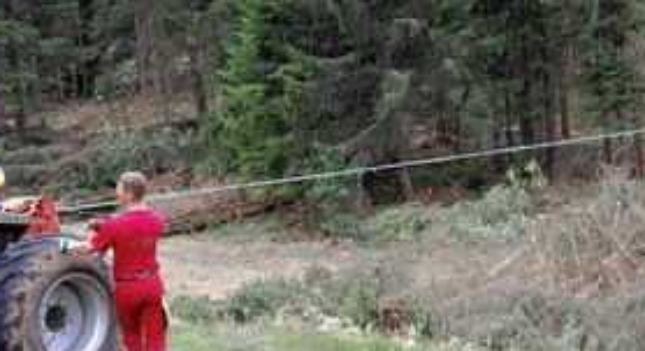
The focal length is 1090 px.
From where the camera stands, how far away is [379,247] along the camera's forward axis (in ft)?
67.9

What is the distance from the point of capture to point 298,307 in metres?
12.7

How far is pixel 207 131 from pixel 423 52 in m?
6.16

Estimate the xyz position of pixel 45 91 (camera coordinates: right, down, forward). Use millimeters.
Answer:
(-10570, -3199, 41762)

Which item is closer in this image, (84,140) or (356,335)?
(356,335)

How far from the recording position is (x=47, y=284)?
7.93m

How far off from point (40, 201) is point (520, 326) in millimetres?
4958

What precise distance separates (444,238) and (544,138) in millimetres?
7797

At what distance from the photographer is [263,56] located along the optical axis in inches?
941

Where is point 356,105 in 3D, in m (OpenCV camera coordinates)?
(0.72, -1.50, 23.43)

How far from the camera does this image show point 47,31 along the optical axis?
123 ft

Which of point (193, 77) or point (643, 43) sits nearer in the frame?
point (643, 43)

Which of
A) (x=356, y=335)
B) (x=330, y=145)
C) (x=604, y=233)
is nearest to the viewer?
(x=356, y=335)

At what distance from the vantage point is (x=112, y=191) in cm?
2950

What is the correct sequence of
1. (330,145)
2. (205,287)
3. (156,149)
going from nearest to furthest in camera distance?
(205,287) < (330,145) < (156,149)

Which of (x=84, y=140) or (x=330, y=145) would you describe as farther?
(x=84, y=140)

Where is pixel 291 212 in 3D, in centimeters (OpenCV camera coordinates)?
(-68, 80, 2396)

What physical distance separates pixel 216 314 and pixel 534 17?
48.0 ft

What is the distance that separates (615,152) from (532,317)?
46.9ft

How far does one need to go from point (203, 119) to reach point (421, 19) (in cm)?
979

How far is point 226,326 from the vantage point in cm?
1217

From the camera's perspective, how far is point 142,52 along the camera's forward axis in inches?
1477

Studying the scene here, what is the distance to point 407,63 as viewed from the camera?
23.5 meters
